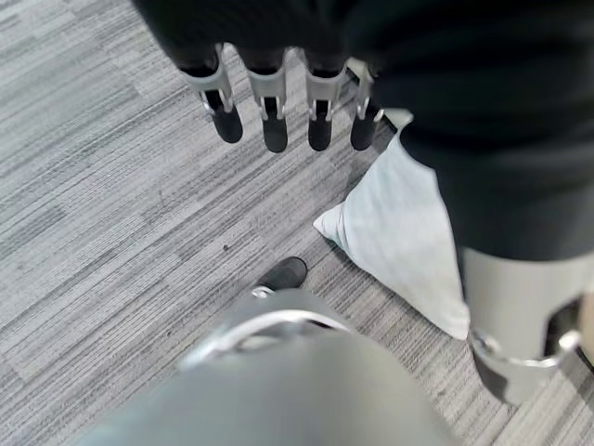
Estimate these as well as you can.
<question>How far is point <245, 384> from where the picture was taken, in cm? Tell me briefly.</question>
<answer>Measured from the camera, point <245, 384> is 14.6 centimeters away.</answer>
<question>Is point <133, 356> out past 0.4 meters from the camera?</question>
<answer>yes</answer>
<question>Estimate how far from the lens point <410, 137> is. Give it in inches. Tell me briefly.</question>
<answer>Point <410, 137> sits 2.6 inches from the camera.</answer>
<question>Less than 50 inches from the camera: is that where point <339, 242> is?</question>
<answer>yes</answer>
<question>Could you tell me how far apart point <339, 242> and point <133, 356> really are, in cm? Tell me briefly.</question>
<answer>The distance separating point <339, 242> and point <133, 356> is roughly 43.0 centimeters.</answer>
